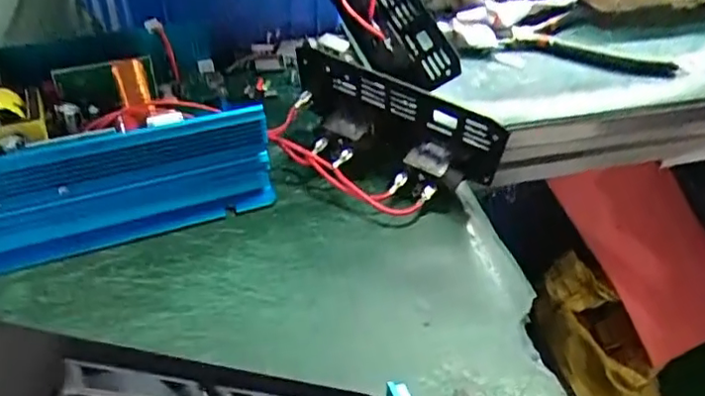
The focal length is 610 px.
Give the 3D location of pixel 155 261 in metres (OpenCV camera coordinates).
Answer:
(-0.104, 0.034, 0.326)

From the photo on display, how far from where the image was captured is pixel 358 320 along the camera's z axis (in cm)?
30.9

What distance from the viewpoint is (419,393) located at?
10.82 inches

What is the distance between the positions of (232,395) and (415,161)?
0.210 metres

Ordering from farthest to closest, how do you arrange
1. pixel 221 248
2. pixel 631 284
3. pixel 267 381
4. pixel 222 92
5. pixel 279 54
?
1. pixel 631 284
2. pixel 279 54
3. pixel 222 92
4. pixel 221 248
5. pixel 267 381

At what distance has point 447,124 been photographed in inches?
14.06

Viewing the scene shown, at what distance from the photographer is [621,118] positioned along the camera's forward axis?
455 mm

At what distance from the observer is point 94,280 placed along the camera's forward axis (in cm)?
31.3

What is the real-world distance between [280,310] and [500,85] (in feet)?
0.878

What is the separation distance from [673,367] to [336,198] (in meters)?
0.891

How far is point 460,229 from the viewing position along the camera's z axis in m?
0.356

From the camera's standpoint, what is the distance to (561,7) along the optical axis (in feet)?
1.803

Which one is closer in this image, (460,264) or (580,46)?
(460,264)

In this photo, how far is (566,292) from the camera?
101.8 cm

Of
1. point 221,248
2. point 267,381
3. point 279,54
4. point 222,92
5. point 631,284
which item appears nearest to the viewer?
point 267,381

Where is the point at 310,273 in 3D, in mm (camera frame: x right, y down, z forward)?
(-22, 40, 323)

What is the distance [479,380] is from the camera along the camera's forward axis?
0.282 m

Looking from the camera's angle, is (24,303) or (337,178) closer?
(24,303)

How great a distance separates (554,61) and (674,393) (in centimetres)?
77.1

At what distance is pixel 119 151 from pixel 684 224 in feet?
3.693

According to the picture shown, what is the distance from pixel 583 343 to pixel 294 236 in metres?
0.756

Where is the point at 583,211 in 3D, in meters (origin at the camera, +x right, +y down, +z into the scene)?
(0.412, 0.024, 1.095)

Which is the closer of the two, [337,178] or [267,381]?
[267,381]
